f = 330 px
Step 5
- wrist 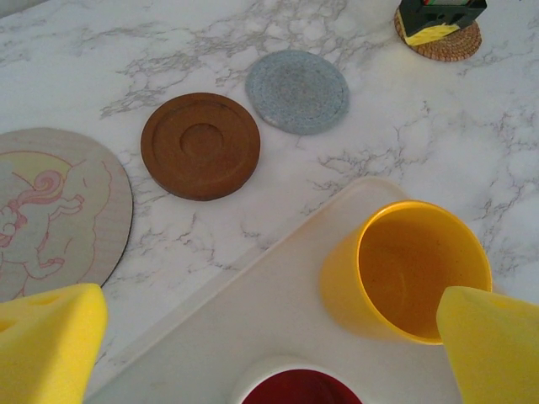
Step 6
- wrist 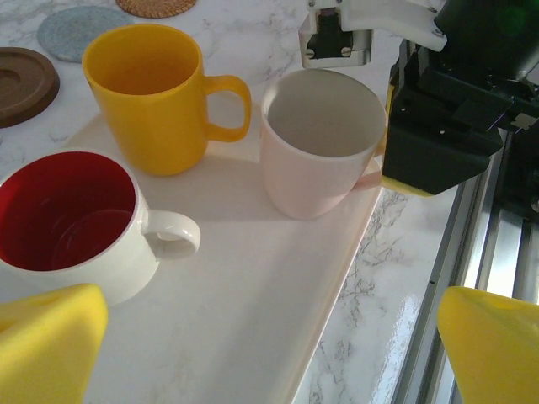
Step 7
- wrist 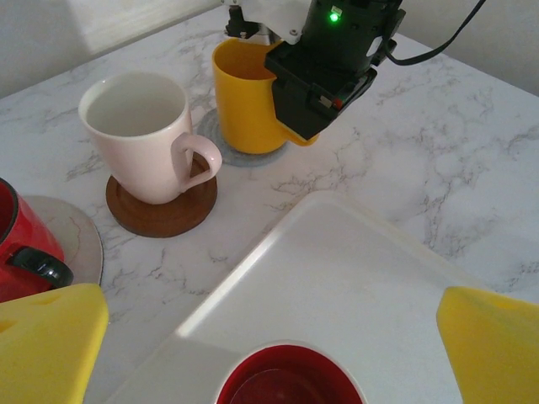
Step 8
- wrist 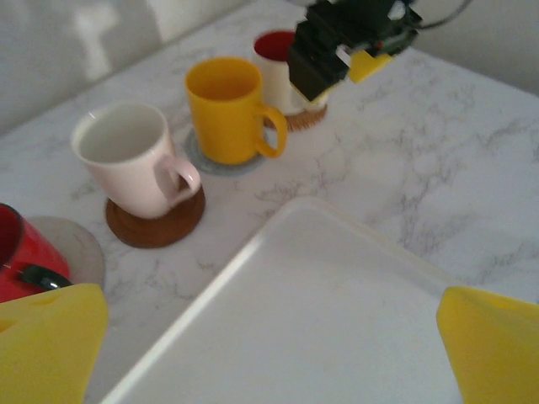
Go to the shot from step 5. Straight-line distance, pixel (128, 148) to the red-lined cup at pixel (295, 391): 24.9 cm.
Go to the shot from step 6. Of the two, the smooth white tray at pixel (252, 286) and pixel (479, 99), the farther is the smooth white tray at pixel (252, 286).
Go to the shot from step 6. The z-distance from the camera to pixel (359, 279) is 26.4 cm.
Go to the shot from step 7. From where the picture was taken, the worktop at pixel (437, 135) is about 42.4 cm away.
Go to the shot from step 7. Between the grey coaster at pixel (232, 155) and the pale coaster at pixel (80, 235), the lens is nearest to the pale coaster.
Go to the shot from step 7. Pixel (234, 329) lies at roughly 26.4 cm from the camera.
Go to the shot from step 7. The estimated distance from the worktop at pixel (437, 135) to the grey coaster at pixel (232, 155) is 26.8 cm.
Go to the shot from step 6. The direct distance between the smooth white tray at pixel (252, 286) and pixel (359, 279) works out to 8.6 cm.
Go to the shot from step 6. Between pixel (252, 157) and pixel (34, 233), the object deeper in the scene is pixel (252, 157).
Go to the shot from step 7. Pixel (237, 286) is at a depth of 28.5 cm.
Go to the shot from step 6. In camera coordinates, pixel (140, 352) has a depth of 22.2 cm.
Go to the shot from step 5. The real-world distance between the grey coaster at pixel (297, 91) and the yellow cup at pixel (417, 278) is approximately 21.3 cm.
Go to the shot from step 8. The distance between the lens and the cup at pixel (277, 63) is 38.3 cm.
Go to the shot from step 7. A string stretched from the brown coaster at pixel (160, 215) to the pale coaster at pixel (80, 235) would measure 7.4 cm.
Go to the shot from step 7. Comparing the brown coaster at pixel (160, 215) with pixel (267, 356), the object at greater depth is the brown coaster at pixel (160, 215).
